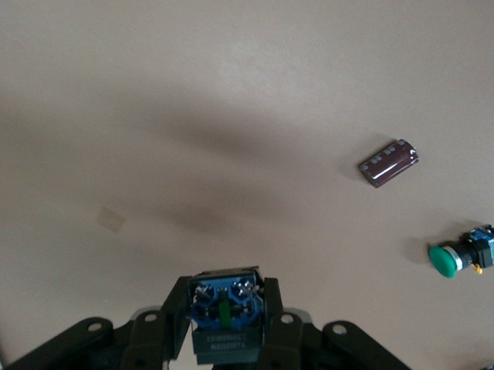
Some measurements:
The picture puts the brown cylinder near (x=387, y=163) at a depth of 31 cm.
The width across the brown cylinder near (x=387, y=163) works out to 3 cm.
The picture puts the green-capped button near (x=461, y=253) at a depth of 34 cm.
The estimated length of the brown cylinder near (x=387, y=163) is 6 cm.
